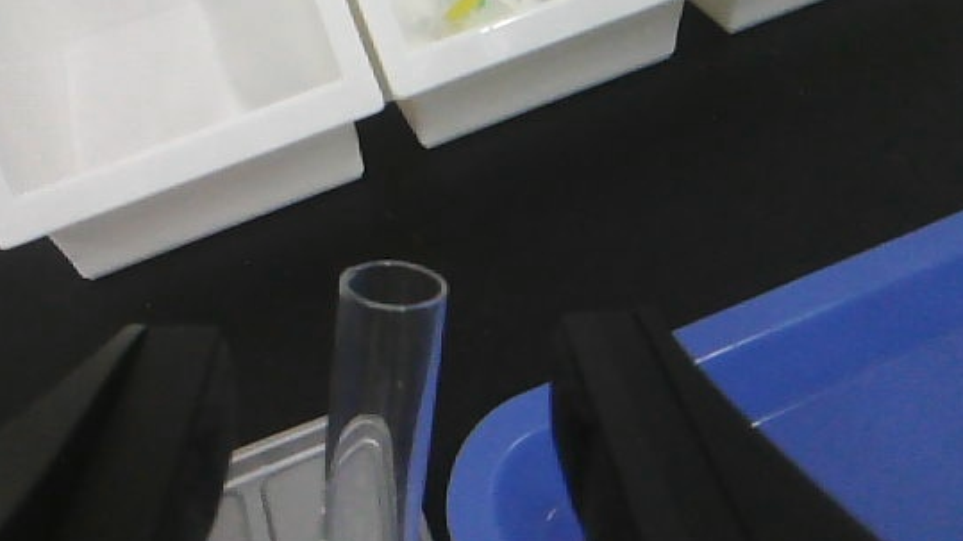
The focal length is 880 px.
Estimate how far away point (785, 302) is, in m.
0.284
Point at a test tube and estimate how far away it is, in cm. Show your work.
Location: (390, 300)
Endpoints: (328, 409), (432, 419)
Span in the image = sqrt((432 - 328)^2 + (419 - 409)^2) = 104 px
Physical span: about 1.8 cm
Depth = focal length * physical span / span in the image = 880 * 1.8 / 104 = 15.2 cm
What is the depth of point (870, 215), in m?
0.340
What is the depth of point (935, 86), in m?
0.385
